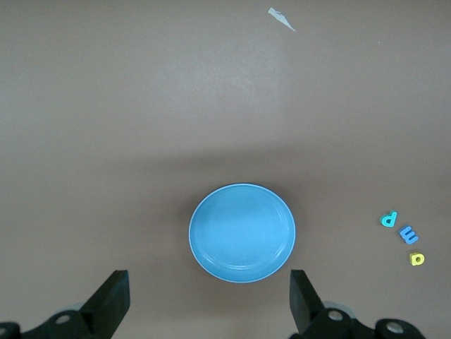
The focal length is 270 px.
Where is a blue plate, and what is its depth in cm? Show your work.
Position in the image: (242, 226)
Edge pixels: (189, 233), (294, 233)
Apparent size = 294 - 189 = 105 px
Real size: about 19.7 cm
Distance from the camera = focal length * real size / apparent size = 270 * 19.7 / 105 = 50.7 cm
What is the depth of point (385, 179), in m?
0.51
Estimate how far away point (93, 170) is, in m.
0.50
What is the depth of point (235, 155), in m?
0.50
